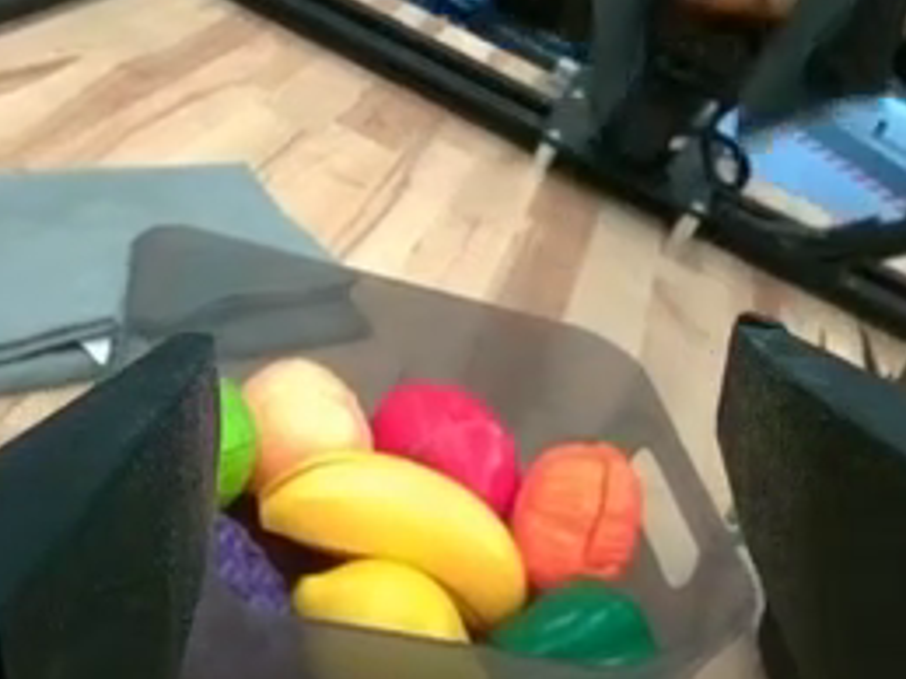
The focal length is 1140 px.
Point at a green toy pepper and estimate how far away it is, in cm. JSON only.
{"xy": [582, 624], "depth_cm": 34.3}
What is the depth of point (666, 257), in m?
0.726
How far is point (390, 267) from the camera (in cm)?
58.5
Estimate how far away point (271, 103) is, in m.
0.702
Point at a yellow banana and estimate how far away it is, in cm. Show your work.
Location: (358, 502)
Edges: (290, 472), (525, 582)
Span in the image = sqrt((525 - 290)^2 + (582 - 472)^2) = 259 px
Actual span: about 8.2 cm
Distance from the camera = focal length * actual span / span in the image = 1140 * 8.2 / 259 = 36.1 cm
